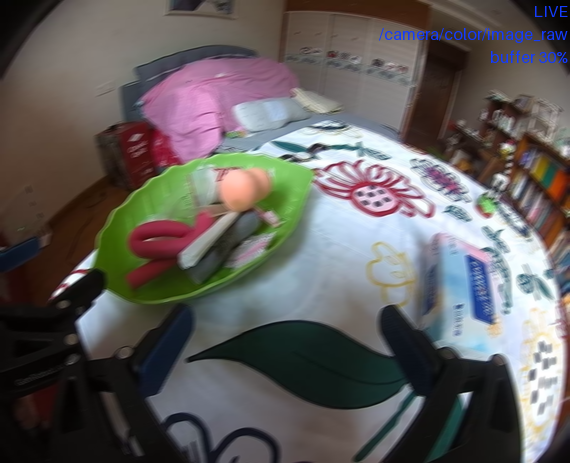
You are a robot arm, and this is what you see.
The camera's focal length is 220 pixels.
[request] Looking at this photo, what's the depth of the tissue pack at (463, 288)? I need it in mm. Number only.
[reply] 136
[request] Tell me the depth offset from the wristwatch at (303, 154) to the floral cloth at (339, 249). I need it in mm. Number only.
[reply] -137
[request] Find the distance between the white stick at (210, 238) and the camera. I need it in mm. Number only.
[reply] 154
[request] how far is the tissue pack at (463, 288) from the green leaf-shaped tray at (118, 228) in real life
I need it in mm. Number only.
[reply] 330
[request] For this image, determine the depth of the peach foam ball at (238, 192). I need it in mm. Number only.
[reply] 182
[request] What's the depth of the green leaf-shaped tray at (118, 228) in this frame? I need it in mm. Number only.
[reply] 178
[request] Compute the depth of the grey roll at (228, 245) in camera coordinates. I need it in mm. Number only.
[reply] 189
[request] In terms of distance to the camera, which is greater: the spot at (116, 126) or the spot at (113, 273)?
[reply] spot at (116, 126)
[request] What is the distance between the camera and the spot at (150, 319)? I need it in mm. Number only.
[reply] 155
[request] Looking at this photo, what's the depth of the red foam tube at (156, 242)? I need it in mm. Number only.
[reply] 156
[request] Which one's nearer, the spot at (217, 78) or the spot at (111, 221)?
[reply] spot at (111, 221)
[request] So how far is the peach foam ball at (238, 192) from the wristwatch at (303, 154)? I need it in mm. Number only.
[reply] 221
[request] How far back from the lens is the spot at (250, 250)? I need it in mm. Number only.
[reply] 178
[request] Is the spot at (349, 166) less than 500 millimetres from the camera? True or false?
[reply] True
